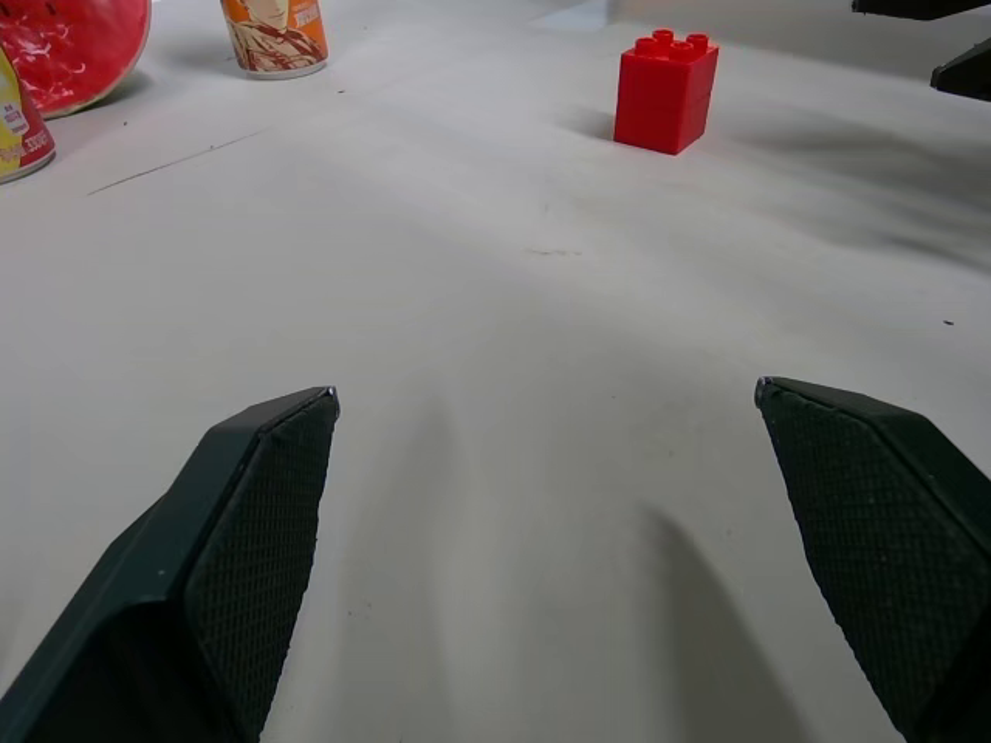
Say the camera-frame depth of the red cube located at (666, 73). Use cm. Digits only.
23.6
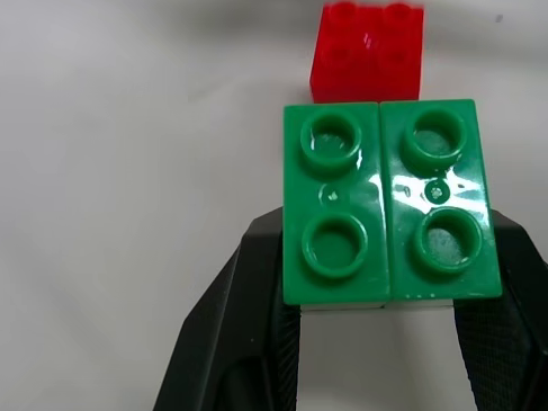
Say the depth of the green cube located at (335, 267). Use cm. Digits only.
7.0
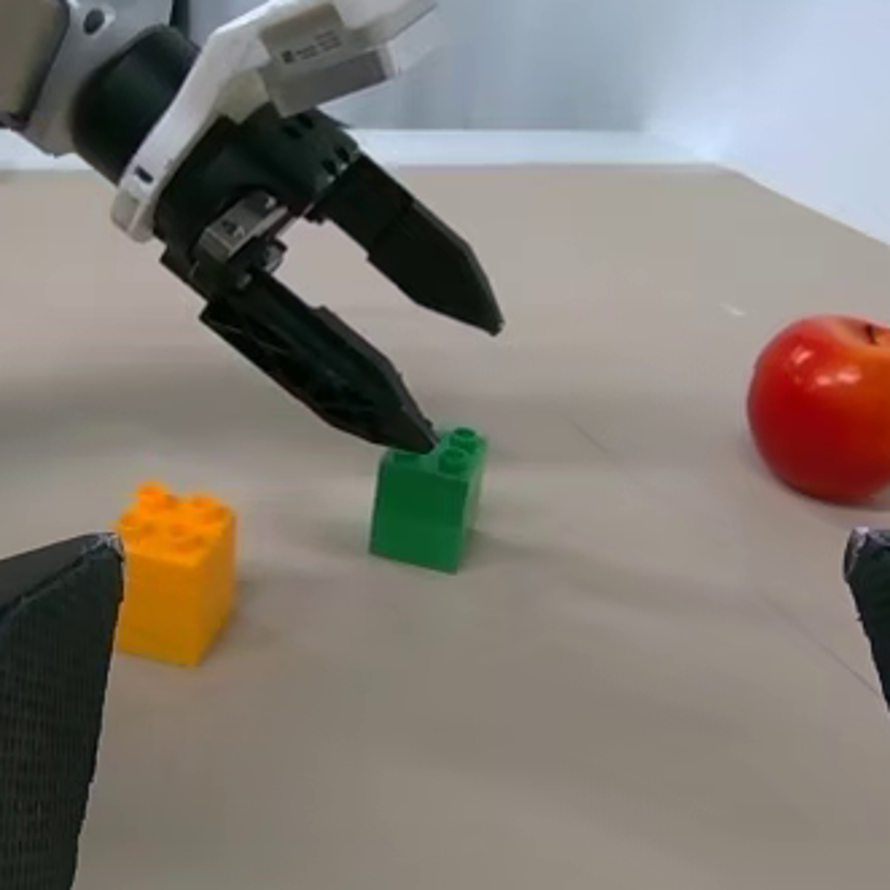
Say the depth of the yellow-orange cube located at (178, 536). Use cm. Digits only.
27.8
